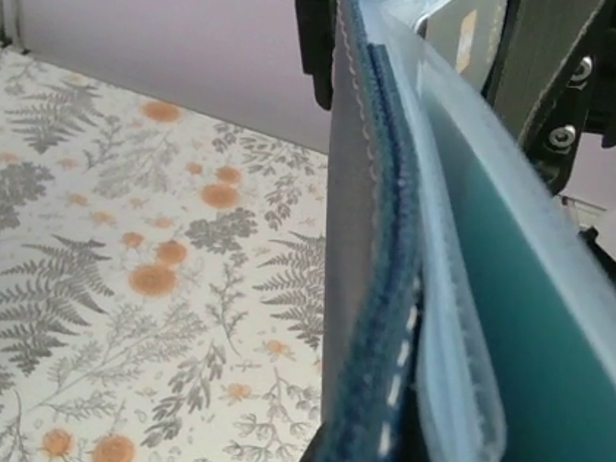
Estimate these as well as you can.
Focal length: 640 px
Operator: Depth reading at point column 237, row 133? Round it. Tell me briefly.
Robot: Close to 81 cm.
Operator: Depth reading at point column 278, row 249? Round it. Tell me briefly.
Robot: Close to 66 cm.
Operator: Depth reading at point column 88, row 113? Round it. Tell me briefly.
Robot: Close to 77 cm.
Operator: Depth reading at point column 9, row 262? Round it. Tell me briefly.
Robot: Close to 58 cm.
Operator: Depth reading at point column 182, row 331? Round it. Tell me briefly.
Robot: Close to 56 cm.
Operator: Depth reading at point column 239, row 107? Round it. Tell me briefly.
Robot: Close to 89 cm.
Operator: Say the depth of point column 97, row 132. Round it. Tell me briefly.
Robot: 75 cm from the camera.
Operator: Any idea how far point column 237, row 133 is from point column 182, row 331? Round it. Tell me briefly.
Robot: roughly 33 cm
